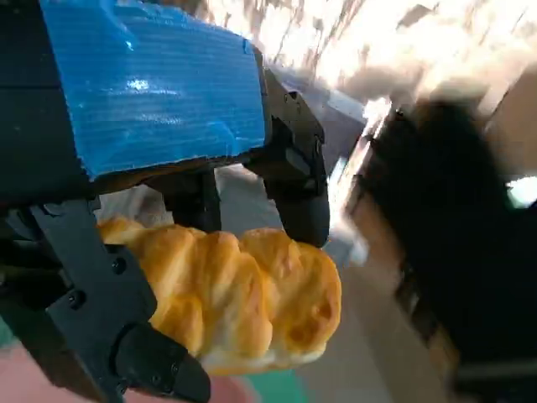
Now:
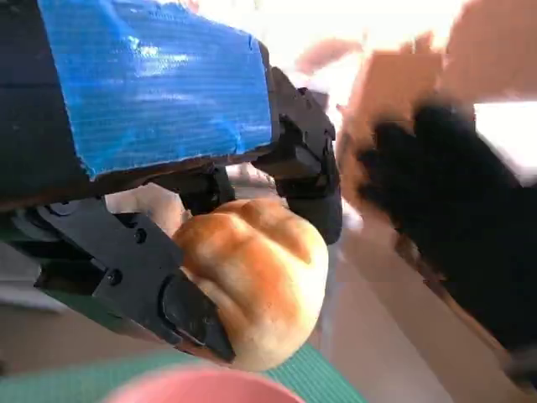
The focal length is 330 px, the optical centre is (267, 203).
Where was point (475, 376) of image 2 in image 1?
out of view
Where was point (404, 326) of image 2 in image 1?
[383, 374]
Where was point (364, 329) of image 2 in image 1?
[342, 366]
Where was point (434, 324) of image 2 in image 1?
[415, 381]
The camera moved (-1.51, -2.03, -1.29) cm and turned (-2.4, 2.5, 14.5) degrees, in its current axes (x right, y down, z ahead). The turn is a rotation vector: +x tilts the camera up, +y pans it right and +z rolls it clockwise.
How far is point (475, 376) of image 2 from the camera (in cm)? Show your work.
In image 1: out of view, so can't triangulate
Estimated depth: about 164.2 cm
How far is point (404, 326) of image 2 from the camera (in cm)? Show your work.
In image 1: (383, 374)
Lens distortion: small
Corrected for the turn = (383, 374) rotated by (2.4, -2.5, -14.5) degrees = (401, 323)
Shift in x = 401 - 404 = -3 px, too small to triangulate
Estimated depth: about 197.7 cm
